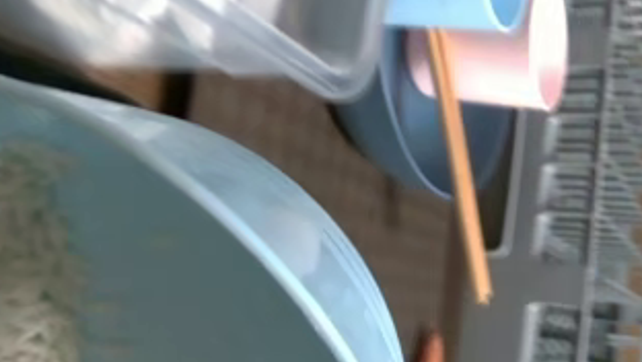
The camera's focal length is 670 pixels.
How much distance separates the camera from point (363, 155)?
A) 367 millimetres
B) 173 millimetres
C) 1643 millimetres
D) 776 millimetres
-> A
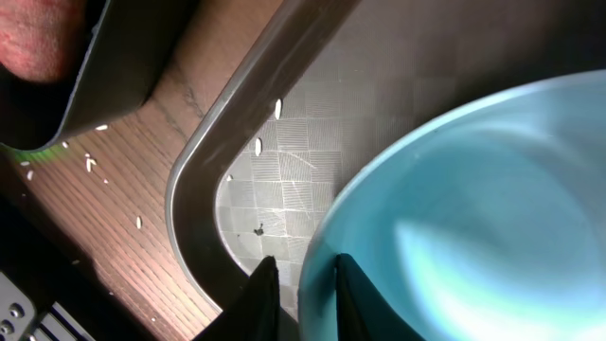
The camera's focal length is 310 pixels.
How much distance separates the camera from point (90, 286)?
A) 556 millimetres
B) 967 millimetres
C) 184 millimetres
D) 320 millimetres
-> C
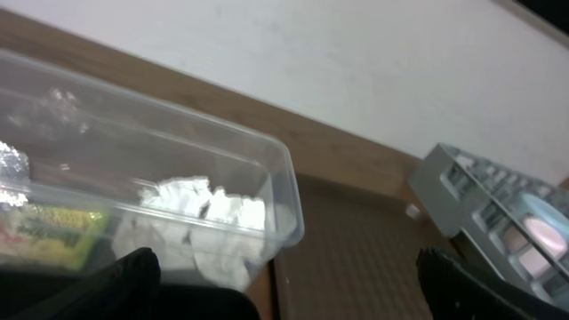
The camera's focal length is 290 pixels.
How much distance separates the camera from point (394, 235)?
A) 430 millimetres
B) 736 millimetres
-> A
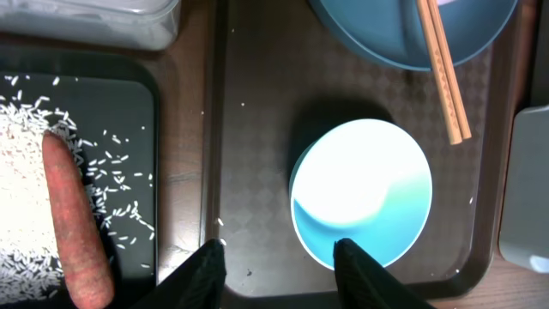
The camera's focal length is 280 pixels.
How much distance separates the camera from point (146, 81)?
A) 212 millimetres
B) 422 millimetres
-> A
